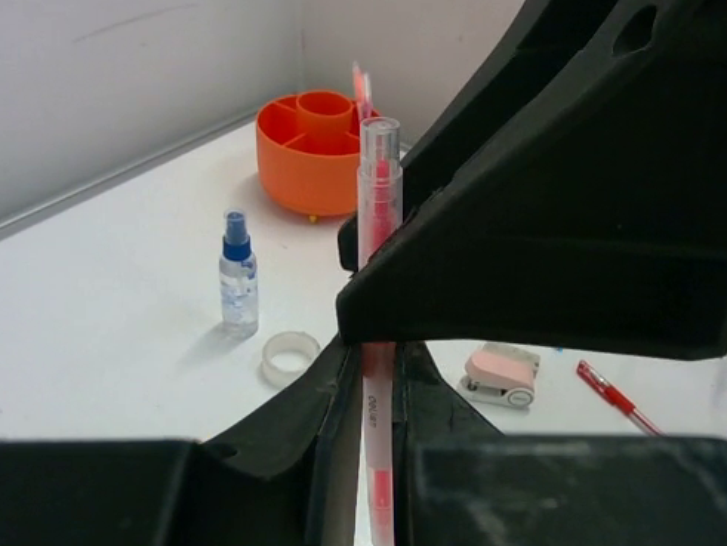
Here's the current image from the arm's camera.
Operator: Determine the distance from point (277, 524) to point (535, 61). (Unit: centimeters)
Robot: 11.6
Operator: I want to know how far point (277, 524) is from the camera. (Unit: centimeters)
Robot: 5.3
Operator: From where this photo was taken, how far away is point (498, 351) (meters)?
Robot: 0.534
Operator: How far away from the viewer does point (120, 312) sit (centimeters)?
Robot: 54.0
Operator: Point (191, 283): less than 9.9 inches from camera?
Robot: No.
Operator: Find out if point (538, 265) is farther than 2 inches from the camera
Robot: Yes.
